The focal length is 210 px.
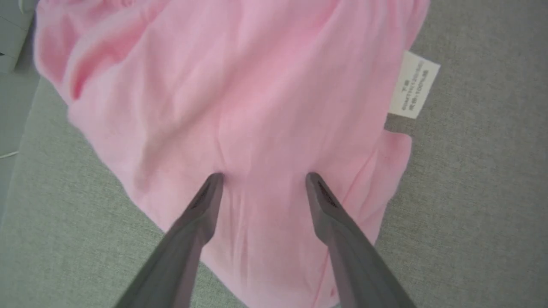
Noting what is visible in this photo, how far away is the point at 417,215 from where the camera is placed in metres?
0.15

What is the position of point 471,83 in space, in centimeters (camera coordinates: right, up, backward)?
(15.7, 6.4, -15.9)

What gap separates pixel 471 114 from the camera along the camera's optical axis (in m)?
0.16

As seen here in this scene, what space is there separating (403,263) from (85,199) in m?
0.23

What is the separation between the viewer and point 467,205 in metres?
0.15

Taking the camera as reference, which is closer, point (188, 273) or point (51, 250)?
point (188, 273)

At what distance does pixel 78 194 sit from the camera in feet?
0.48

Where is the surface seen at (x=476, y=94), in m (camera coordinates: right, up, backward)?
(0.160, 0.055, -0.158)

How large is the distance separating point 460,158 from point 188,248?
0.626ft

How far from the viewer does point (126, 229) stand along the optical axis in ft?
0.47

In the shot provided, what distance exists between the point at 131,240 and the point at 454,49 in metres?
0.28

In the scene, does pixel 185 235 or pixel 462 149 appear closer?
pixel 185 235

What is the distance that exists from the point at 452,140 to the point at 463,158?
0.052 ft

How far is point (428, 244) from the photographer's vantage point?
147 millimetres

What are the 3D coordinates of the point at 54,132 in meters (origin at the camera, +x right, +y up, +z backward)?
(-0.166, 0.024, -0.152)

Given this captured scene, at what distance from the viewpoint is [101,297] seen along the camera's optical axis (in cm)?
14.5

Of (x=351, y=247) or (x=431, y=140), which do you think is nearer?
(x=351, y=247)

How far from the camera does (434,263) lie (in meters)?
0.15

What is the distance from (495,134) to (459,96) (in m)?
0.04

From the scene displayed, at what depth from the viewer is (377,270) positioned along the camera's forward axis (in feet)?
0.20

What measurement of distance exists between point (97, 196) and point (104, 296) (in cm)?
7.3
